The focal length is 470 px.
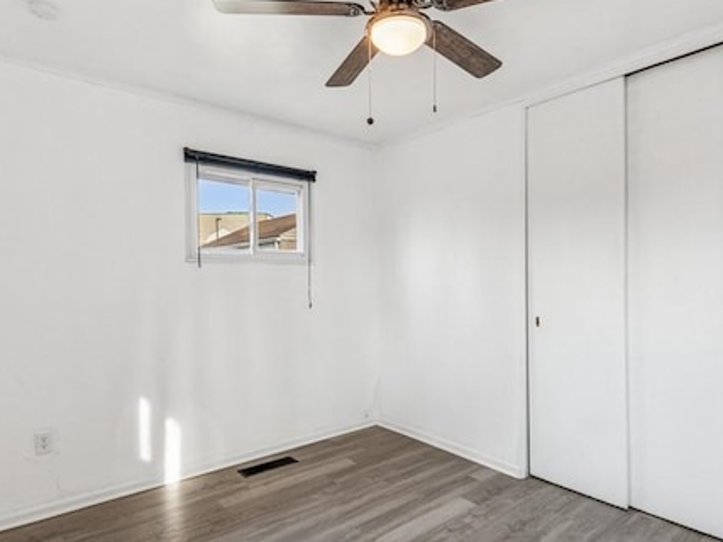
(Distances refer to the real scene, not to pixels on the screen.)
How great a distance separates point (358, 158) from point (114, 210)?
6.57 feet

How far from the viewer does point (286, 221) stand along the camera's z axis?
12.3ft

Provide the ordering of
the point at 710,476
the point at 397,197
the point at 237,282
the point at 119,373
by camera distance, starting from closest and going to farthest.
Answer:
the point at 710,476 < the point at 119,373 < the point at 237,282 < the point at 397,197

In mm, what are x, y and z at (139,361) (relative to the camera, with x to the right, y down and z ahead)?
(-1364, 561, 2930)

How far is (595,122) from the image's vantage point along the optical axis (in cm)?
272

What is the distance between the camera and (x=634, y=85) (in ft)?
8.52

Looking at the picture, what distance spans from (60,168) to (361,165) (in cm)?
224

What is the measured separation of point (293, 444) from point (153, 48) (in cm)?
275

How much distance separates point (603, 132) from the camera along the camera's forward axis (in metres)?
2.68

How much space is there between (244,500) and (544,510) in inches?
67.5

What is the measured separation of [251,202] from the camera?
350cm

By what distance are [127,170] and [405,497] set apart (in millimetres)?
2581

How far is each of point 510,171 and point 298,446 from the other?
2526 mm

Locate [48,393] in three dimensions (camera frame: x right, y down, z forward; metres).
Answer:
(-1.72, 0.68, 2.62)

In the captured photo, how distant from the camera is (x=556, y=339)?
2.91m

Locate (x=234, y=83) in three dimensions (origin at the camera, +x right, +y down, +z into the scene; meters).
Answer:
(-0.76, -1.12, 2.89)

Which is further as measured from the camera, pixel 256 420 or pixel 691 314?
pixel 256 420

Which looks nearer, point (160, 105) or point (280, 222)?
point (160, 105)

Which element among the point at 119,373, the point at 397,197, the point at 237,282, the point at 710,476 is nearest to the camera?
the point at 710,476

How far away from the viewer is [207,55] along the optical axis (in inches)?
99.3

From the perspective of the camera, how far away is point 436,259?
368 centimetres

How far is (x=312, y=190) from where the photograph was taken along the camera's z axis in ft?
12.4
